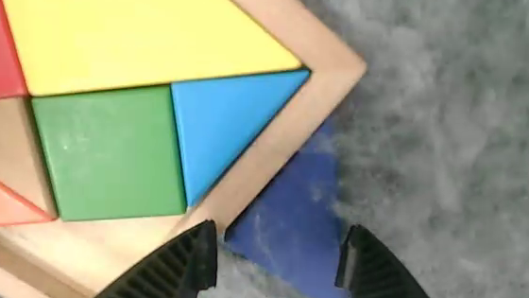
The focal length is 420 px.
Suppose the green square gets nudged to the left in the picture; would it end up more centred?
no
With pixel x increasing to the right, is the green square's x-coordinate minus the image centre's x positive or negative?
negative
